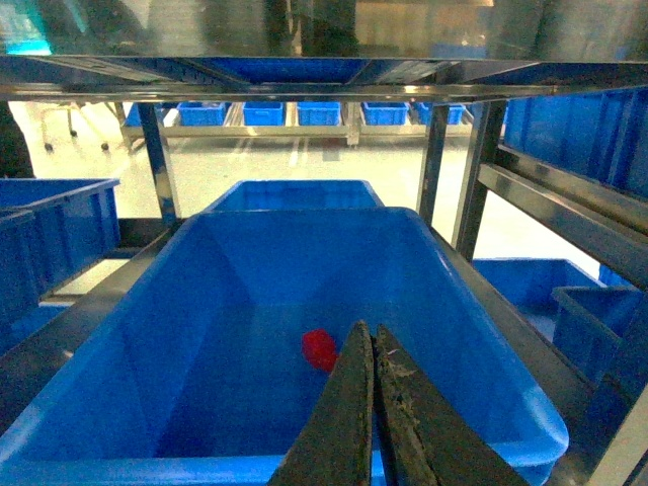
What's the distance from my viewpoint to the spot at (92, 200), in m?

Approximately 0.923 meters.

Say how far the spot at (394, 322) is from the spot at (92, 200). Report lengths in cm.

Approximately 74.3 centimeters.

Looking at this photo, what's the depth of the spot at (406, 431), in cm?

Approximately 6.8 centimeters.

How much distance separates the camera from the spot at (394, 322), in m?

Approximately 0.610 meters.

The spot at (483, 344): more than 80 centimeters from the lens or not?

No.

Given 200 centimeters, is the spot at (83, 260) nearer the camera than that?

Yes.

